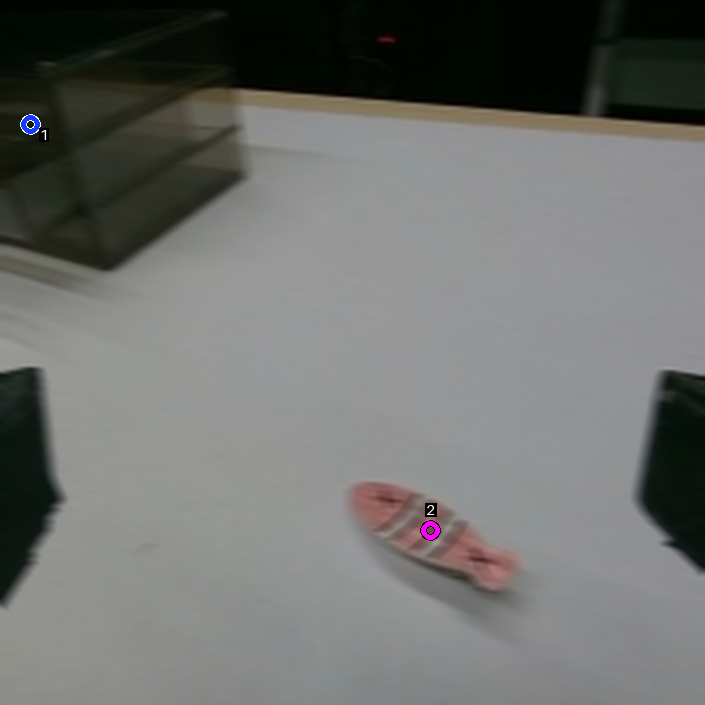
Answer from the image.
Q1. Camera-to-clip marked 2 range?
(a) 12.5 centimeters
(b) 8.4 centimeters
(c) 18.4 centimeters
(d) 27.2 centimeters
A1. (c) 18.4 centimeters

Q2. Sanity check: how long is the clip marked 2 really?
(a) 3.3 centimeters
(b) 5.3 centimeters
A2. (b) 5.3 centimeters

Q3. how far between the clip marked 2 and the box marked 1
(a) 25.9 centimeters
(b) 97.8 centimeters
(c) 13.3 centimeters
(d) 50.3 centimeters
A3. (a) 25.9 centimeters

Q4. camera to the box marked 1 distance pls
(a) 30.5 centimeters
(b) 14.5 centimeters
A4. (a) 30.5 centimeters

